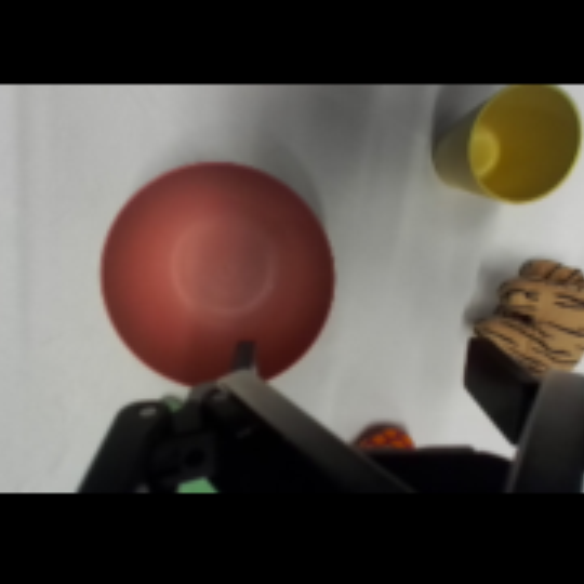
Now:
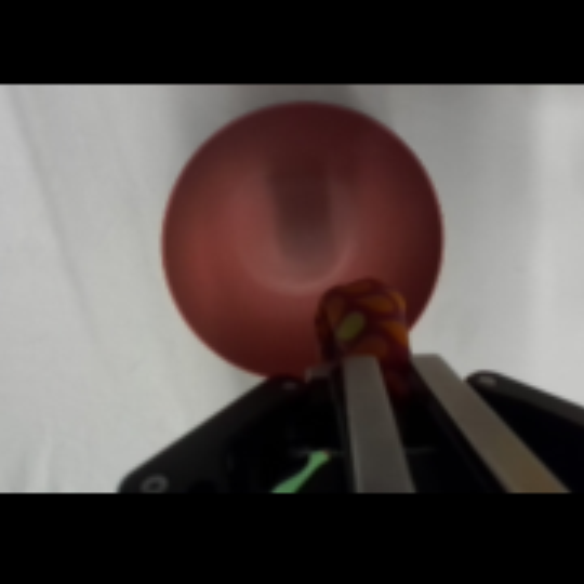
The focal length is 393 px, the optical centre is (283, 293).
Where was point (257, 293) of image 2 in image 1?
[180, 307]
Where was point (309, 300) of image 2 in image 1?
[223, 324]
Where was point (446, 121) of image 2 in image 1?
[364, 214]
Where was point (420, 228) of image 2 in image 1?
[320, 290]
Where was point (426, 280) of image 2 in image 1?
[314, 332]
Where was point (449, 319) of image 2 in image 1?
[334, 371]
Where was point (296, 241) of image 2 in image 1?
[225, 273]
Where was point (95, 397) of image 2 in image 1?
[4, 361]
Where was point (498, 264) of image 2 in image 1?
[381, 336]
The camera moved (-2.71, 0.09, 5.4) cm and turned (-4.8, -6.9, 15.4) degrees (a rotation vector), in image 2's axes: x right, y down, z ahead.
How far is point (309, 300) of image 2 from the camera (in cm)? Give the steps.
In image 1: (223, 324)
Lens distortion: small
With the camera's turn undone = (223, 324) rotated by (4.8, 6.9, -15.4) degrees = (276, 300)
Shift in x = 276 - 309 = -33 px
Pixels from centre = 276 - 283 = -7 px
Depth = (focal length * move right - pixels from centre * move ahead) / shift = (393 * (-2.71) - (-7) * 5.4) / (-33) = (-1065.03 - (-37.8)) / (-33) = -1027.23 / (-33) = 31.1 cm
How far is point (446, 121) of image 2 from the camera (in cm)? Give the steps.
In image 1: (364, 214)
Lens distortion: small
With the camera's turn undone = (364, 214) rotated by (4.8, 6.9, -15.4) degrees = (387, 150)
Shift in x = 387 - 446 = -59 px
Pixels from centre = 387 - 283 = 104 px
Depth = (focal length * move right - pixels from centre * move ahead) / shift = (393 * (-2.71) - 104 * 5.4) / (-59) = (-1065.03 - 561.6) / (-59) = -1626.63 / (-59) = 27.6 cm
